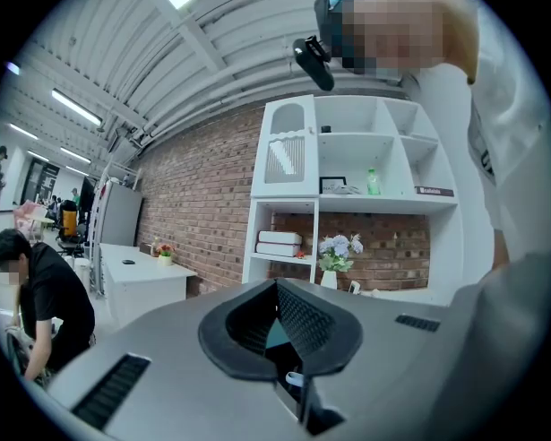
**Question:** Let me know the depth of the point at (305, 96). A rough figure will do.
**Answer:** 612 millimetres

**Question:** Is the point at (245, 134) or is the point at (277, 306) the farther one from the camera?
**Answer:** The point at (245, 134)

**Question:** Any idea how far the point at (277, 306) is from the point at (349, 141)? A rough figure will do.
**Answer:** 752 millimetres

**Question:** What is the depth value of the point at (349, 141)? A rough figure will do.
**Answer:** 561 millimetres

**Question:** Is it the case that the point at (306, 190) lies farther from the camera than the point at (237, 135)? (yes/no)
**Answer:** No

**Question:** How far does the point at (316, 298) lie from the point of view of this shot? A rough figure will do.
**Answer:** 70 millimetres

**Question:** How far does the point at (237, 135) sit from the point at (316, 298)? A rough figure will do.
**Answer:** 1443 millimetres

